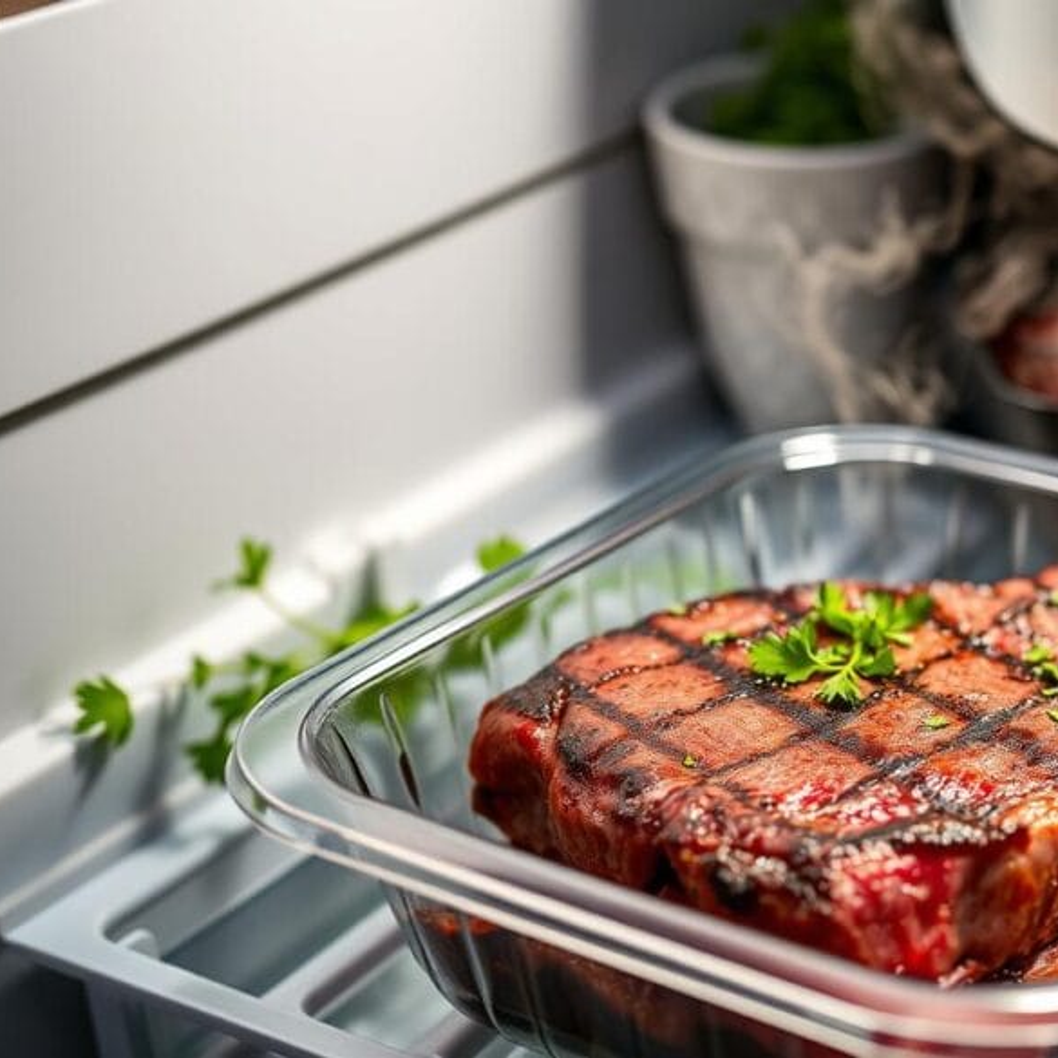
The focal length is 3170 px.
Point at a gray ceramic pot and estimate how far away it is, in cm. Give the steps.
Location: (771, 241)
Edges: (718, 60), (834, 420)
Span in the image = √((834 − 718)² + (420 − 60)²) = 378 px
Physical span ≈ 9.1 cm
Depth = focal length × physical span ÷ span in the image = 3170 × 9.1 ÷ 378 = 76.3 cm
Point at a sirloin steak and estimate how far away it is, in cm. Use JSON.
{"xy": [928, 760], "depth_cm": 56.5}
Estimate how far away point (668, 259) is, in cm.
80.3
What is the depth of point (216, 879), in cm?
64.8
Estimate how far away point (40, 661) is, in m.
0.650
